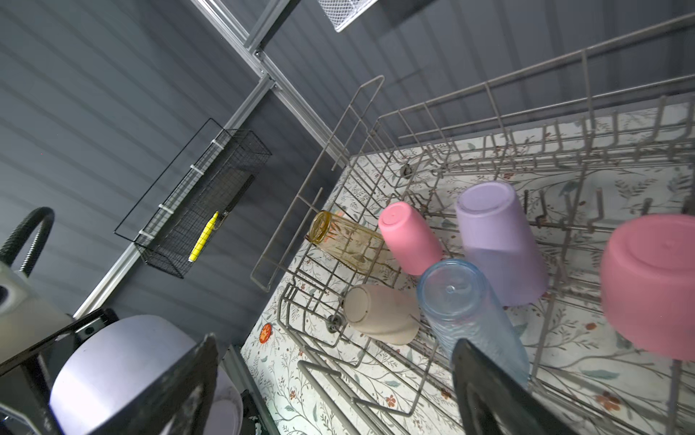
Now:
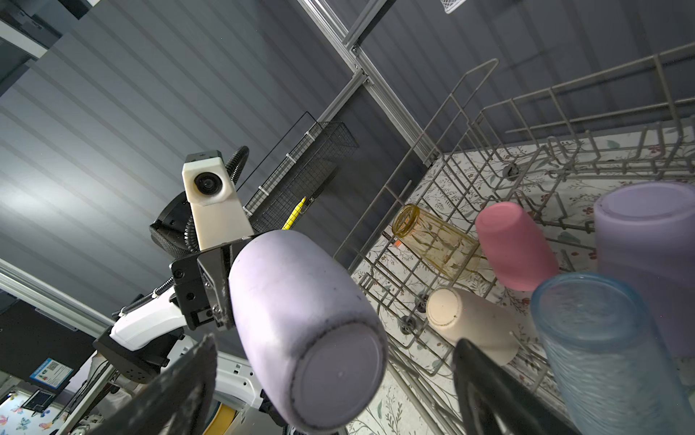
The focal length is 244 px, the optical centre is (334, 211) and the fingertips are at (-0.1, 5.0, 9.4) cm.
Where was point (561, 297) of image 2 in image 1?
[436, 282]
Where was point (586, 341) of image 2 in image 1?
[453, 315]
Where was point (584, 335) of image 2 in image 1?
[451, 311]
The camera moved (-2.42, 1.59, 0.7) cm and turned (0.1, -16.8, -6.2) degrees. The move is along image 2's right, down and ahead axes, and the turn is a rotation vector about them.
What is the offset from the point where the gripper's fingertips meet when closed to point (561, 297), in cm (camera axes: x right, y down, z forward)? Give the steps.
Match in image 1: (436, 282)
Lens distortion: small
With the camera's turn undone = (436, 282) rotated by (-0.1, 16.8, 6.2) degrees = (524, 313)
Shift in x = 524 - 561 = -37 px
Pixels from centre = 524 - 334 = 190 px
Depth = (focal length * move right - pixels from centre * move ahead) / shift = (244 * (-2.42) - 190 * 0.7) / (-37) = (-590.48 - 133) / (-37) = -723.48 / (-37) = 19.6 cm
Right of the camera ≈ 18.4 cm
Down from the camera ≈ 6.4 cm
Offset = (right, down, depth) - fingertips = (18.4, 6.4, 19.6) - (-0.1, 5.0, 9.4) = (18.5, 1.4, 10.2) cm
Between the fingers? no
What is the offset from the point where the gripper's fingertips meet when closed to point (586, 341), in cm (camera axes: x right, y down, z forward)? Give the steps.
Match in image 1: (453, 315)
Lens distortion: small
With the camera's turn undone = (453, 315) rotated by (-0.1, 16.8, 6.2) degrees = (544, 357)
Shift in x = 544 - 586 = -42 px
Pixels from centre = 544 - 334 = 210 px
Depth = (focal length * move right - pixels from centre * move ahead) / shift = (244 * (-2.42) - 210 * 0.7) / (-42) = (-590.48 - 147) / (-42) = -737.48 / (-42) = 17.6 cm
Right of the camera ≈ 18.2 cm
Down from the camera ≈ 8.7 cm
Offset = (right, down, depth) - fingertips = (18.2, 8.7, 17.6) - (-0.1, 5.0, 9.4) = (18.3, 3.7, 8.2) cm
Between the fingers? no
